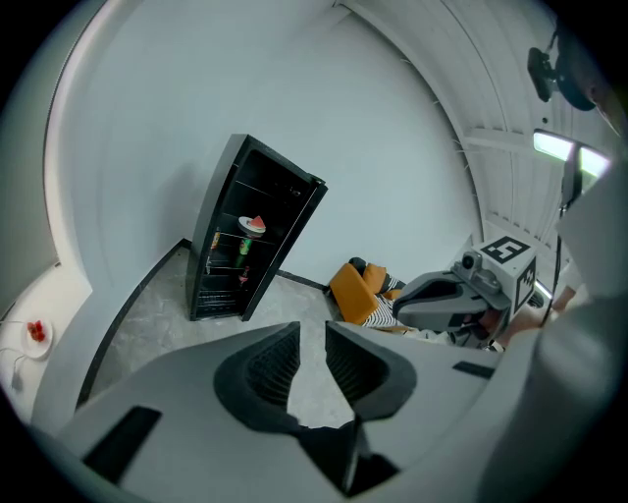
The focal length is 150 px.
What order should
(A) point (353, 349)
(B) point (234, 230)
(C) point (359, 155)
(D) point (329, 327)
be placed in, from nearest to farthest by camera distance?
(A) point (353, 349)
(D) point (329, 327)
(B) point (234, 230)
(C) point (359, 155)

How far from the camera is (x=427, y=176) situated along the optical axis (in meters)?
1.36

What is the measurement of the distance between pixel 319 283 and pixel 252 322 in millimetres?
1014

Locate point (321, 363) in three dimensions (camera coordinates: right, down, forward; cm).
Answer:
(6.5, 89.9, 102.4)

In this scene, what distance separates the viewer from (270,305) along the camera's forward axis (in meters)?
1.27

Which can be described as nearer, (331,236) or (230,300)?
(230,300)

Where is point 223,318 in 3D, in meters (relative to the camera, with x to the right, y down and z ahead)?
(-0.636, 0.478, 0.900)

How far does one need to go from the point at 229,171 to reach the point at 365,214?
1.33 meters

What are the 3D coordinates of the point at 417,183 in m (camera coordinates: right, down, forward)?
(1.173, -0.767, 1.382)

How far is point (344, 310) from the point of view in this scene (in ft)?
5.20

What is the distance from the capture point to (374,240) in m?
1.66

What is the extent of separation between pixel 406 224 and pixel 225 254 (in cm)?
191.5

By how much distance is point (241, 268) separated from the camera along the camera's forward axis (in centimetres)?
85.5

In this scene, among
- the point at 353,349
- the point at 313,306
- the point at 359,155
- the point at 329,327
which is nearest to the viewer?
the point at 353,349

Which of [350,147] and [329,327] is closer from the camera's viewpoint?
[329,327]

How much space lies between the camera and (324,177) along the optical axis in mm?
1182

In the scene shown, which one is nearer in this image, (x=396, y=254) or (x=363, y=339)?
(x=363, y=339)

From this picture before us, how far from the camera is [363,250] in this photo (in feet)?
5.59

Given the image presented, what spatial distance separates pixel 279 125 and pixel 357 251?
1.47m

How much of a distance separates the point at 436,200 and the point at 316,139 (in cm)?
169.8

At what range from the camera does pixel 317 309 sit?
1.56m

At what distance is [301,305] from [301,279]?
1.149ft

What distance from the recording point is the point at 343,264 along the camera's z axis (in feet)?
5.79
